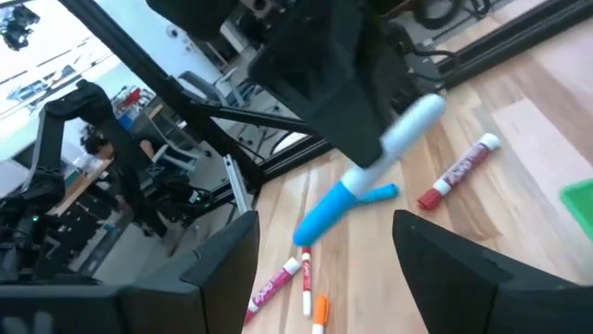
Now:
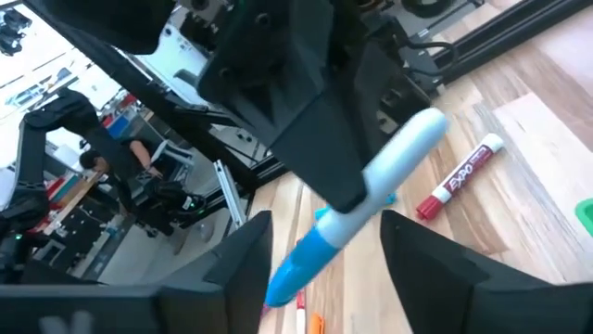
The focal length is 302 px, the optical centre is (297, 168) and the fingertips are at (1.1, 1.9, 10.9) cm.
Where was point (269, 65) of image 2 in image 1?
[308, 58]
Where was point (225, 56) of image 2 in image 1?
[276, 47]
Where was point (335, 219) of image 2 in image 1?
[357, 173]
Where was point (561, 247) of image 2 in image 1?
[548, 232]
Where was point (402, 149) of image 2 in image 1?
[410, 124]
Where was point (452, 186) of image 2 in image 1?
[451, 179]
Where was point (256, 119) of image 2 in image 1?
[295, 98]
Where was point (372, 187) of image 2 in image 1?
[386, 149]
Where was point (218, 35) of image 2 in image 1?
[269, 31]
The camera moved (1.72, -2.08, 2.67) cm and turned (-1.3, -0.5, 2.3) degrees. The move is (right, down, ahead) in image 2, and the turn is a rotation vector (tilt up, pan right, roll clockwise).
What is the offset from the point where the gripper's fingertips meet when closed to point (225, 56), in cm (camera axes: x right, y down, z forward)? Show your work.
In image 1: (276, 47)
Lens distortion: small
With the camera's turn undone = (276, 47) rotated by (1.3, 0.5, -2.3) degrees = (273, 40)
Parallax in x = 273 - 225 = 48 px
Pixels from centre = 273 - 297 = -24 px
Depth = (focal length * move right - pixels from centre * move ahead) / parallax = (302 * 1.72 - (-24) * 2.67) / 48 = (519.44 - (-64.08)) / 48 = 583.52 / 48 = 12.2 cm
Right of the camera = (x - centre x) * depth / focal length = (225 - 297) * 12.2 / 302 = -2.9 cm
Down from the camera = (y - centre y) * depth / focal length = (56 - 168) * 12.2 / 302 = -4.5 cm
From the fingertips = (right, down, depth) - fingertips = (-2.9, -4.5, 12.2) - (1.1, 1.9, 10.9) = (-4.0, -6.4, 1.3) cm
Would closing now pinch that exact spot? no
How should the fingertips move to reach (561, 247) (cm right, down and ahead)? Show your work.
In image 1: (548, 232)
Lens distortion: small
With the camera's turn undone = (548, 232) rotated by (1.3, 0.5, -2.3) degrees = (554, 215)
Parallax in y = 215 - 247 = -32 px
Pixels from centre = 215 - 168 = 47 px
Depth = (focal length * move down - pixels from centre * move ahead) / parallax = (302 * (-2.08) - 47 * 2.67) / (-32) = (-628.16 - 125.49) / (-32) = -753.65 / (-32) = 23.6 cm
Right of the camera ≈ 21.0 cm
Down from the camera ≈ 6.2 cm
From the fingertips = (right, down, depth) - fingertips = (21.0, 6.2, 23.6) - (1.1, 1.9, 10.9) = (19.9, 4.3, 12.7) cm
Would closing now pinch that exact spot? no
